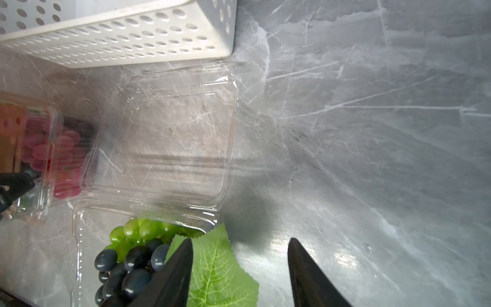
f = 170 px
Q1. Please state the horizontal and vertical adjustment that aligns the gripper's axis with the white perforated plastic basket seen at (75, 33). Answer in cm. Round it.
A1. Move 16 cm to the left and 11 cm up.

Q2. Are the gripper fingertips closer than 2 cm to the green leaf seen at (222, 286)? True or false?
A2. false

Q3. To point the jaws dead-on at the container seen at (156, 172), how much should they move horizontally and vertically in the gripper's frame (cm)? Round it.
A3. The sideways and vertical offset from the gripper's axis to the container seen at (156, 172) is 11 cm to the left and 3 cm down.

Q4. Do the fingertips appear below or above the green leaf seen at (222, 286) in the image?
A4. In the image, the fingertips are above the green leaf seen at (222, 286).

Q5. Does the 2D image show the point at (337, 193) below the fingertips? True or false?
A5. False.

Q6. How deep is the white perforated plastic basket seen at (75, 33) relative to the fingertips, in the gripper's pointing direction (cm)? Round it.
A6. Roughly 13 cm ahead of the tips.

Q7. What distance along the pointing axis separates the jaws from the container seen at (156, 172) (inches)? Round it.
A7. Around 5 in forward.

